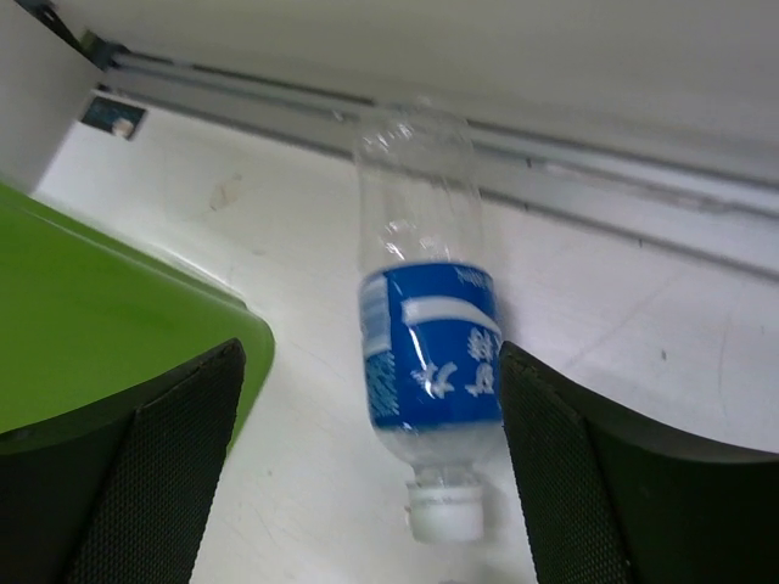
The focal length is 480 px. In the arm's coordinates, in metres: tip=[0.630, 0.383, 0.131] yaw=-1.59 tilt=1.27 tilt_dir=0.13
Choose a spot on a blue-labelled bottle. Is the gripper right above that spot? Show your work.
Blue-labelled bottle: at (431, 333)
Where the gripper would land: (426, 379)
Error right in the picture ≈ 0.003 m
Error up in the picture ≈ 0.019 m
Picture right, in the arm's axes = (cos(yaw), sin(yaw)) = (cos(-1.59), sin(-1.59)) = (-0.019, -1.000)
Picture up, in the arm's axes = (-sin(yaw), cos(yaw)) = (1.000, -0.019)
Move = error right × picture right + error up × picture up = 0.003 × (-0.019, -1.000) + 0.019 × (1.000, -0.019) = (0.019, -0.003) m
Target = tip + move = (0.630, 0.383) + (0.019, -0.003) = (0.649, 0.380) m
Length of the move = √(0.019² + (-0.003)²) = 0.019 m
Lined up (within 0.02 m)? 0.019 < 0.02, so yes
